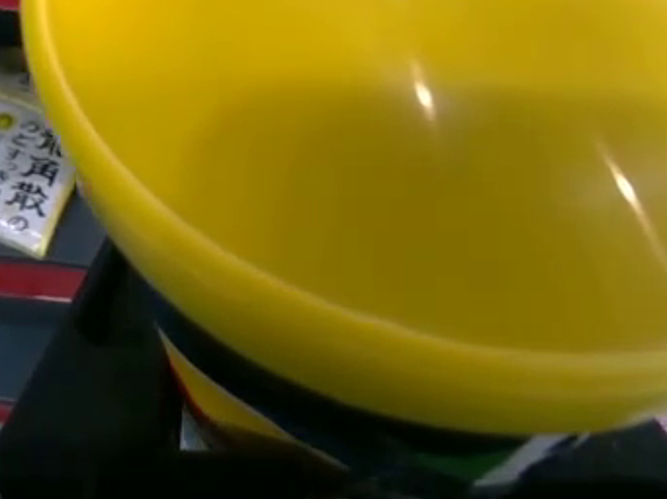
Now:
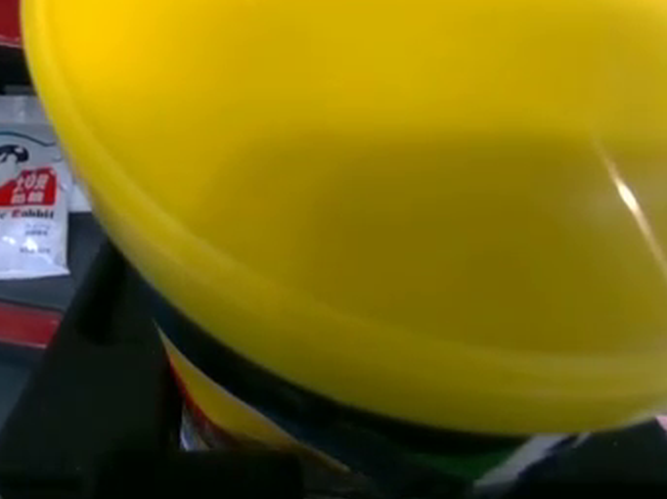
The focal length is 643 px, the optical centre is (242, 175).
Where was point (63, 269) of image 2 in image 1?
out of view
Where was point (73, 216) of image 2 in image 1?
out of view
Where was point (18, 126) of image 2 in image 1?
out of view
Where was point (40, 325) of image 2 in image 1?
out of view
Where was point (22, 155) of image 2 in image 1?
out of view
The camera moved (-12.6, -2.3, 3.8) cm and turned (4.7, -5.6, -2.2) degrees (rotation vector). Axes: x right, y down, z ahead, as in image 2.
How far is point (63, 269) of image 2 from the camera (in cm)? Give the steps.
Match in image 1: out of view, so can't triangulate
Depth: about 66.4 cm
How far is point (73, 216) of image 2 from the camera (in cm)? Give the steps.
Match in image 1: out of view, so can't triangulate
Depth: about 70.0 cm
